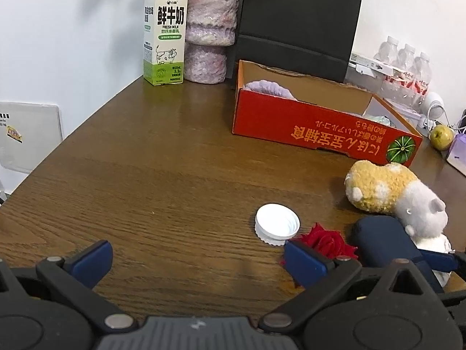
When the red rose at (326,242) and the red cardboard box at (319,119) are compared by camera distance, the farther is the red cardboard box.
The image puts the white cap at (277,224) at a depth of 22cm.
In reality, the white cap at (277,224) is 4cm wide.
